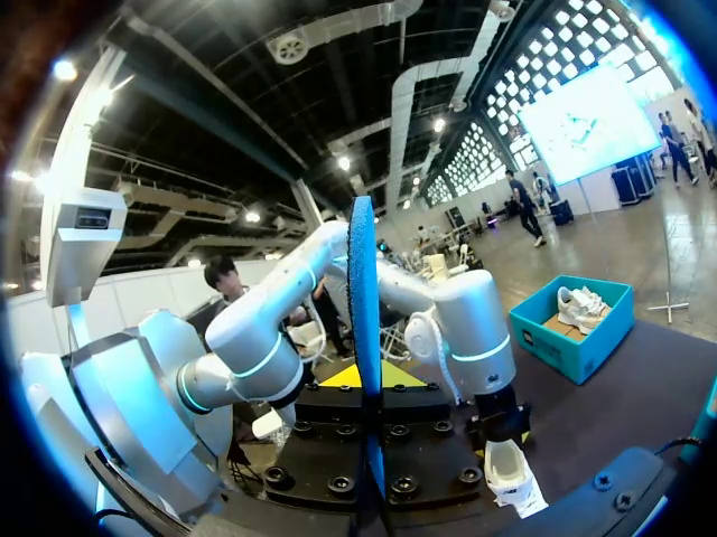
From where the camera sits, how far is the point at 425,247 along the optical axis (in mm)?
7002

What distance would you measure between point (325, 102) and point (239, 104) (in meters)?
1.887

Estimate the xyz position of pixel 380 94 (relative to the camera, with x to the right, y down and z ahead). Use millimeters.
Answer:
(144, -4254, 4366)

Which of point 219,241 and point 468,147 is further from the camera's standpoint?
point 468,147

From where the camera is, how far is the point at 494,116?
5.393 meters

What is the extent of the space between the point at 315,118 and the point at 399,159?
322.7cm

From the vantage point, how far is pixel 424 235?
7.106 meters

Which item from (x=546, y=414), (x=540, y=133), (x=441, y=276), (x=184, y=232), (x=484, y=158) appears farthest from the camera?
(x=484, y=158)

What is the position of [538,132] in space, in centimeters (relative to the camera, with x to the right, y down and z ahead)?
(122.8, -106.9, 120.3)

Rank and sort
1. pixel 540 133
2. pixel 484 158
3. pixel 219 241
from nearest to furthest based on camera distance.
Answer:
pixel 540 133 < pixel 219 241 < pixel 484 158

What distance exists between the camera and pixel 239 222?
616.7cm

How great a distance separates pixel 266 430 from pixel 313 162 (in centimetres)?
646.4

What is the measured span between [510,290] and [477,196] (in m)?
5.128

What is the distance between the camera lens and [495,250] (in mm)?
5257

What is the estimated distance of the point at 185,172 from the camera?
3.525 m

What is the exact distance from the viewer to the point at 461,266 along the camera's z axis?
4075 mm

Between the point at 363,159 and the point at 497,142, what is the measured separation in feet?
14.351

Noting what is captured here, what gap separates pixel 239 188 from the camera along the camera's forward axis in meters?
5.302

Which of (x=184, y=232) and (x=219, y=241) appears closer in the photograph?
(x=184, y=232)

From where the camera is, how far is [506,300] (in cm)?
276.0

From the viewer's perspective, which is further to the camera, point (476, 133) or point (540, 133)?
point (476, 133)

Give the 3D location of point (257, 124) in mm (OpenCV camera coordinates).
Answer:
(-2442, -3141, 3744)

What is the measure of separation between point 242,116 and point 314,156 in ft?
8.735
